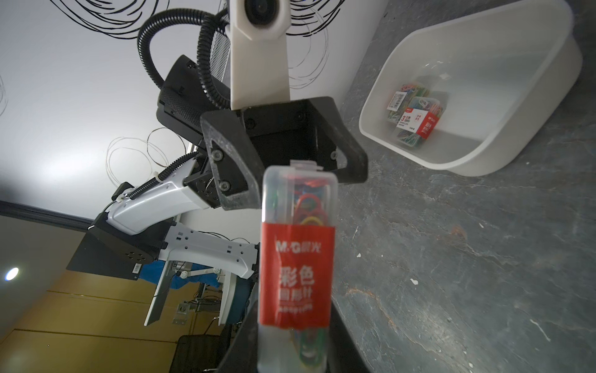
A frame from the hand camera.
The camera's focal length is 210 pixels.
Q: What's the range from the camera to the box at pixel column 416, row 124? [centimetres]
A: 32.1 cm
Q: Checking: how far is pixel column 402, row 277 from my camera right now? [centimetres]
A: 30.1 cm
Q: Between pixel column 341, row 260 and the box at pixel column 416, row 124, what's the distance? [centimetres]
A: 27.5 cm
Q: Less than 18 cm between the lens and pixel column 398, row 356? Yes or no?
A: No
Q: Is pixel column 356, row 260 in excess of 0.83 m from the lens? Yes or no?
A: No
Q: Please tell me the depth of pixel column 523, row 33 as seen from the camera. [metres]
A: 0.219 m
